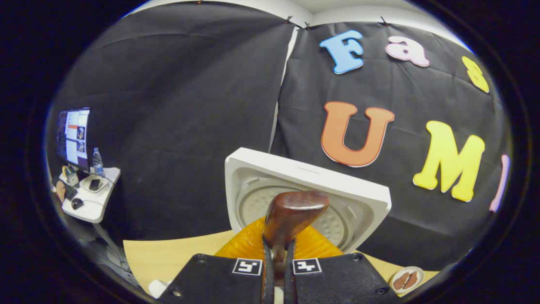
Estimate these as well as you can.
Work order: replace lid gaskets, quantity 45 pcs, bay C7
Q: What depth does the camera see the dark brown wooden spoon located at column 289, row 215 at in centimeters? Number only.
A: 7.6
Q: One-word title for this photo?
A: Workspace
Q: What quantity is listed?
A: 45 pcs
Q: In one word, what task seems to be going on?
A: Gripping
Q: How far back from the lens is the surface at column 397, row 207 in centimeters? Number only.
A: 41.3
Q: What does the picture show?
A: A gripper holds a dark brown object in front of a white appliance with a round grey inner plate, with colourful letters on a black curtain behind.
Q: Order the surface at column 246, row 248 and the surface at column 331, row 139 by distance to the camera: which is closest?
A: surface at column 246, row 248
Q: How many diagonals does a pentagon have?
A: A pentagon has five diagonals.
